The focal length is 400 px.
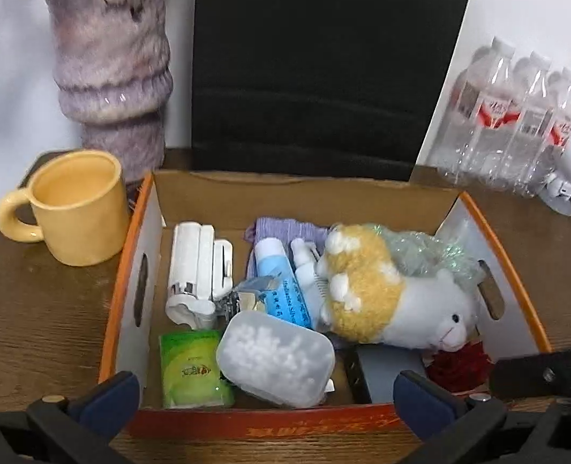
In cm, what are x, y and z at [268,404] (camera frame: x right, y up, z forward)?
(-1.2, -12.8, 27.8)

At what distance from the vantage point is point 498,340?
12.77 inches

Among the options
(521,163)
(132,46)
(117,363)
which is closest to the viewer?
(117,363)

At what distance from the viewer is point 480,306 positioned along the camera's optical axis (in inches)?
13.84

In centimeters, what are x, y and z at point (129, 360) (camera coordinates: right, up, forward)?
(-10.7, -8.6, 24.9)

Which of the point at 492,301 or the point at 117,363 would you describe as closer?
the point at 117,363

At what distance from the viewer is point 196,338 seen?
293mm

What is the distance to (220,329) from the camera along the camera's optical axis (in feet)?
0.998

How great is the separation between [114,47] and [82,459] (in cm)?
37.2

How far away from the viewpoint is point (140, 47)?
34.8 cm

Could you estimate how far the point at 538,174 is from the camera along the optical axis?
570 mm

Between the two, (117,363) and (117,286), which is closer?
(117,363)

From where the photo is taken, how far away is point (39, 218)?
12.42 inches

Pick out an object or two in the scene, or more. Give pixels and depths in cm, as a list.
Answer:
- table (20, 322): 29.9 cm
- cardboard box (135, 290): 28.7 cm

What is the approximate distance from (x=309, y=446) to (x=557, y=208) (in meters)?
0.577

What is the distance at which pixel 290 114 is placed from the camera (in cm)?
40.9

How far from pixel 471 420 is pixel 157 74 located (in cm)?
41.5

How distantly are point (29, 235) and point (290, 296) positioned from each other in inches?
10.81
